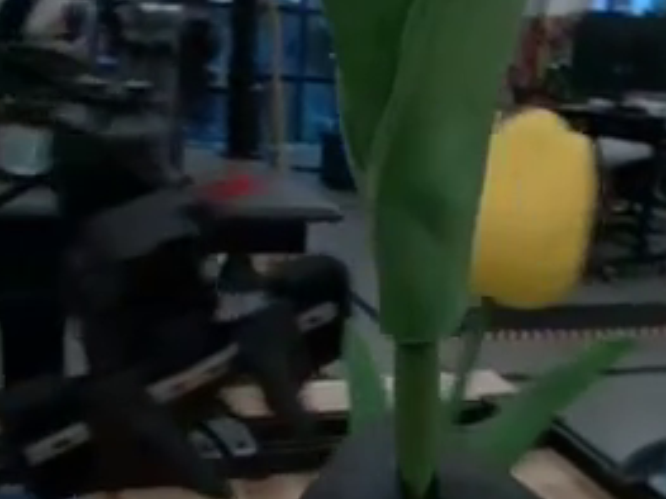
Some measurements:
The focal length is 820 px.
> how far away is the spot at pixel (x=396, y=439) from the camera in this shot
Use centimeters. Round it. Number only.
9
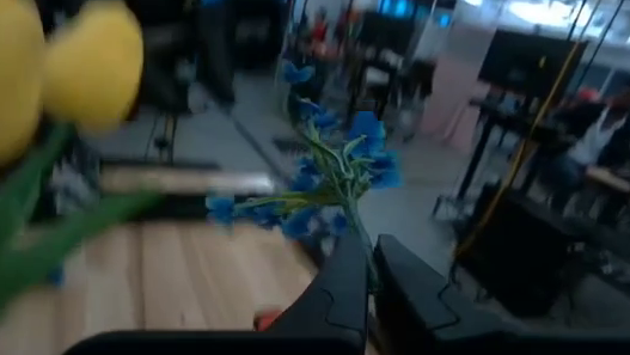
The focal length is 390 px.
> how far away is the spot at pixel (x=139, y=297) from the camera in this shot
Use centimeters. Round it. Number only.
44
